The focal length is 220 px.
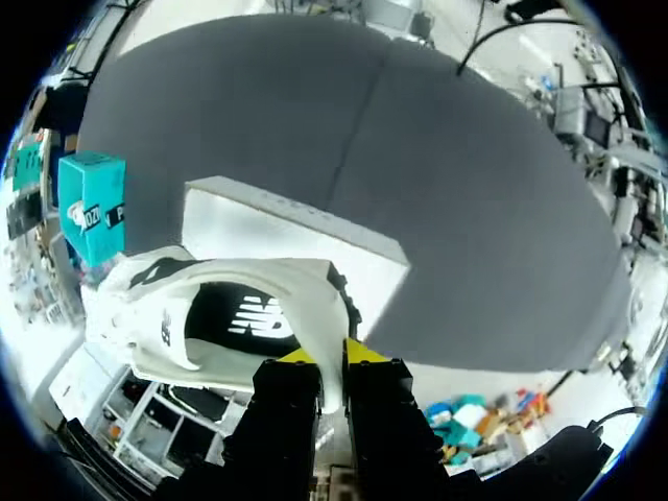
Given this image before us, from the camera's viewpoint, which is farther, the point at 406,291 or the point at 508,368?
the point at 508,368

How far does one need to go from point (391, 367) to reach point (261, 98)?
0.435m

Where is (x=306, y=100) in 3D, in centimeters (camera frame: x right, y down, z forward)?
(-4.9, -26.8, 31.1)

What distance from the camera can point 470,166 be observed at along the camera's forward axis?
1.067 ft

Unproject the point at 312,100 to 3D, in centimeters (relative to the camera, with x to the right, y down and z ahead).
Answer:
(-3.8, -26.7, 31.0)

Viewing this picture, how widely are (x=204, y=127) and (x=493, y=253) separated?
2.154 feet

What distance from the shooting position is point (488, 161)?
1.034 feet

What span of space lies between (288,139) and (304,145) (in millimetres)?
31

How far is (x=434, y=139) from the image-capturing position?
1.038 ft

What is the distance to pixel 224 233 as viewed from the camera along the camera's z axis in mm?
313

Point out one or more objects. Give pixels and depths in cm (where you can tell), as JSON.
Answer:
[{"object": "white-and-black shoe", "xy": [224, 319]}, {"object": "white shoebox", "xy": [302, 245], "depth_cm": 30.8}]

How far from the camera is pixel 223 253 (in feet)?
1.079

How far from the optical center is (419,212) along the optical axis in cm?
37.0

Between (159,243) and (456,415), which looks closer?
(159,243)

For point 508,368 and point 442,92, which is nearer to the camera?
point 442,92

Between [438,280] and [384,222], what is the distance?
0.170 meters

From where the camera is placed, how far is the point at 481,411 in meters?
1.635

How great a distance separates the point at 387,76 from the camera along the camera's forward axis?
0.918 feet
